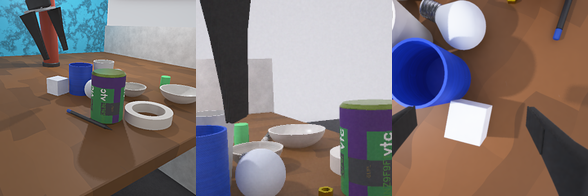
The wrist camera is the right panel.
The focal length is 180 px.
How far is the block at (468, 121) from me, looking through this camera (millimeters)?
Around 219 millimeters
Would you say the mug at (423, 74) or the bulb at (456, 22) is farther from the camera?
The mug
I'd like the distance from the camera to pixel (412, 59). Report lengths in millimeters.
Around 222 millimeters
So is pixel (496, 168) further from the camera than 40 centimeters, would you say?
No
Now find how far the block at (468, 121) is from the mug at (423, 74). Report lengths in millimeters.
Around 105 millimeters
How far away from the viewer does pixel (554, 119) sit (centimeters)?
Around 24.8 centimeters
